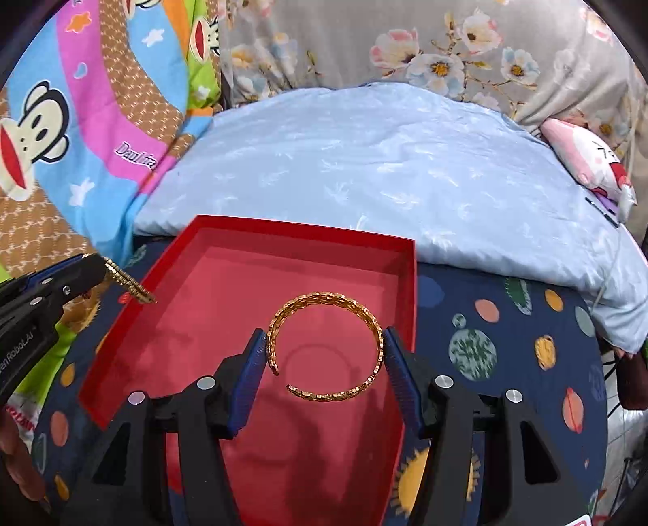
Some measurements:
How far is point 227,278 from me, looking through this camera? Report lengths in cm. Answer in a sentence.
The estimated depth of point 227,278 from the camera is 25.9 cm.
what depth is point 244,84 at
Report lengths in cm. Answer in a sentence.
In this image, the depth of point 244,84 is roughly 76.9 cm.
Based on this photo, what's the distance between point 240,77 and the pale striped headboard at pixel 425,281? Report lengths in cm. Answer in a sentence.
I'd need a view that shows the pale striped headboard, and this one doesn't.
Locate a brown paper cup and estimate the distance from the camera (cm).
I can't tell, because I don't see any brown paper cup.
